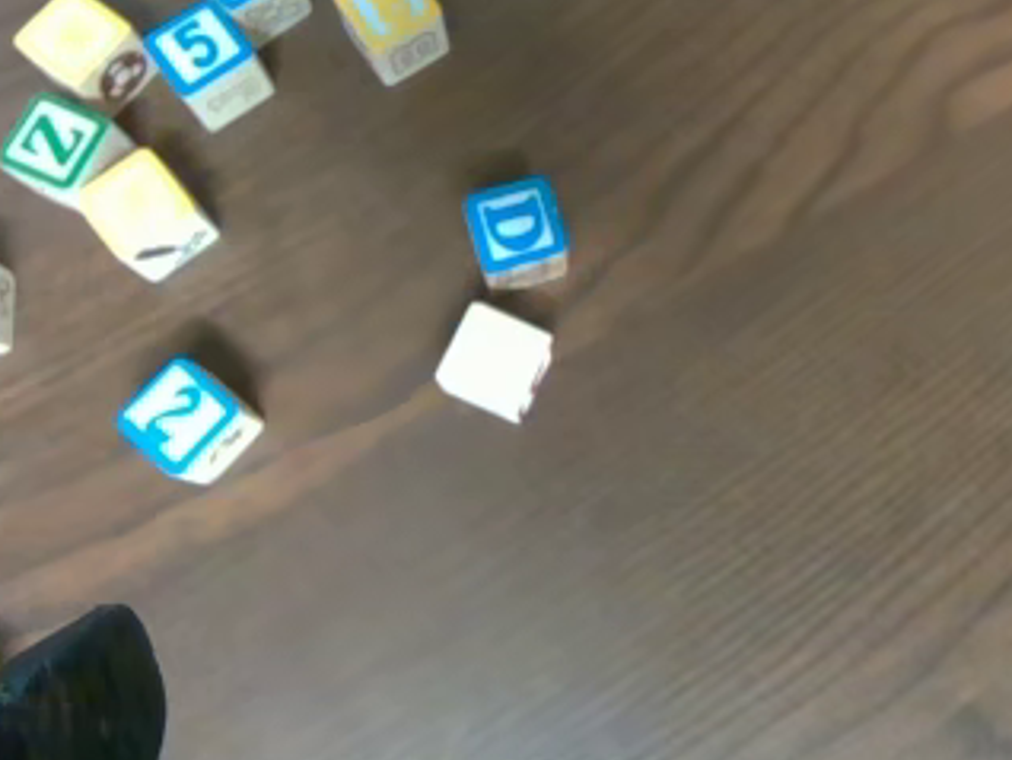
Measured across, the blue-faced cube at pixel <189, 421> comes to 0.040 meters.
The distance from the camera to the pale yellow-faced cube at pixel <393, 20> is 0.390 meters.
